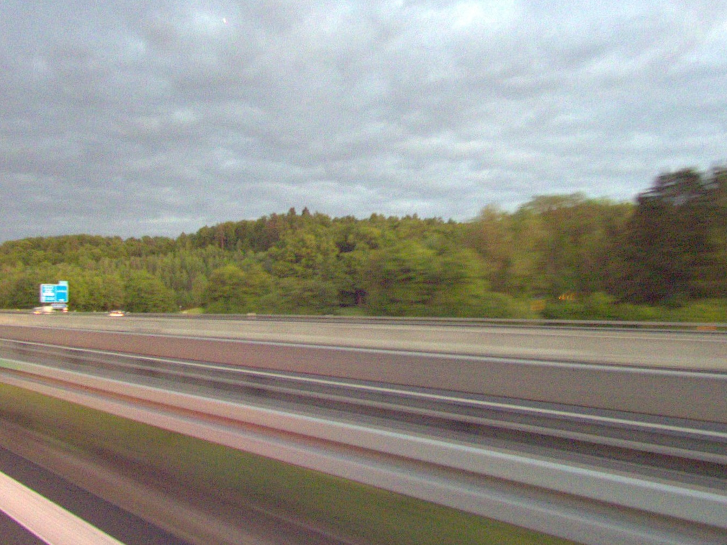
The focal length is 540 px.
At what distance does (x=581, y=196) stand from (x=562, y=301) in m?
15.0

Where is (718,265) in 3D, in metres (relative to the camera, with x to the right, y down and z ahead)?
(40.48, -0.71, 64.85)

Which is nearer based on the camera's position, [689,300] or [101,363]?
[101,363]

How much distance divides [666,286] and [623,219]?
12.7m

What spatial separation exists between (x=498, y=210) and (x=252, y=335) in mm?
53950

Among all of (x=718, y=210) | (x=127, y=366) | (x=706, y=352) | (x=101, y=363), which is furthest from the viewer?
(x=718, y=210)

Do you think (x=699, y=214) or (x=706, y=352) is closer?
(x=706, y=352)

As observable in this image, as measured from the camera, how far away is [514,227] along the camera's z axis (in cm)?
7862

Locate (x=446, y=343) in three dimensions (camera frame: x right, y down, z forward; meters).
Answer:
(3.11, 2.63, 20.56)

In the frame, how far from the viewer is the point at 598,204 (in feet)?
271

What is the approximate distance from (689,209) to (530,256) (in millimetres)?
19759

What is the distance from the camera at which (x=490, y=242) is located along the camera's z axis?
2823 inches

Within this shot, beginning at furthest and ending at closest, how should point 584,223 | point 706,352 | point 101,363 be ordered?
point 584,223 → point 706,352 → point 101,363

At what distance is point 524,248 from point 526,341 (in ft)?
188

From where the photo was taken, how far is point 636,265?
7409cm

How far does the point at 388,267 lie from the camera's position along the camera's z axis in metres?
63.1

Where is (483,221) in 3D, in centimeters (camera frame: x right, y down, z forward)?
(1594, -659, 7366)

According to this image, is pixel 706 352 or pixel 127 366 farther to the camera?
pixel 706 352

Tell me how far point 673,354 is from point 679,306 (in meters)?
59.0

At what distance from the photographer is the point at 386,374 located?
14.7 metres

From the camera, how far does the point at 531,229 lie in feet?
238

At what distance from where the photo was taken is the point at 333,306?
247ft

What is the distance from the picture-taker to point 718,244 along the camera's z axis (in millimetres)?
62804
